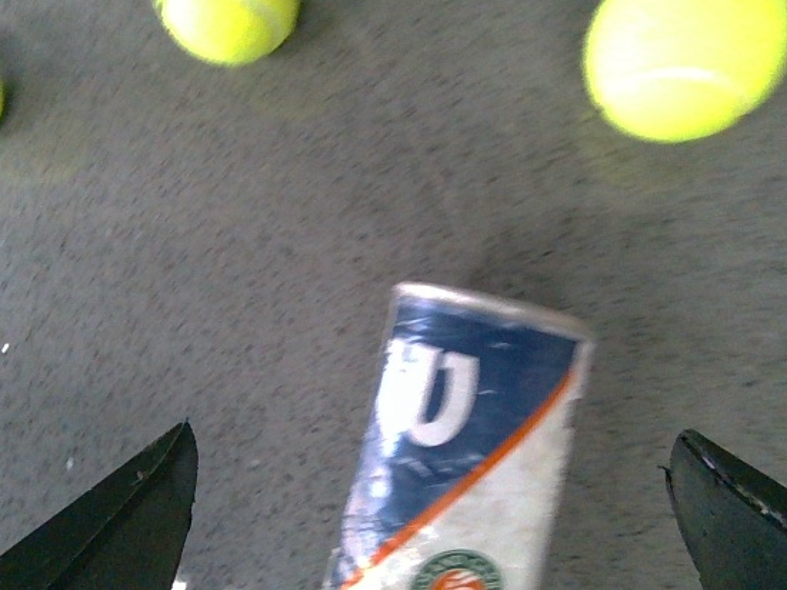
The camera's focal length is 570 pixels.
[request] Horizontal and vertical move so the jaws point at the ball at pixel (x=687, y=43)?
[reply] 0.093 m to the right, 0.055 m up
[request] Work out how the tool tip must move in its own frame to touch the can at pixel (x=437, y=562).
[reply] 0.010 m to the right, 0.079 m down, 0.034 m forward
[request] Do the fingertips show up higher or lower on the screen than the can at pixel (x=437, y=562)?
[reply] higher
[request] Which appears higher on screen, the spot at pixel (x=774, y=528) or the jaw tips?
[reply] the jaw tips
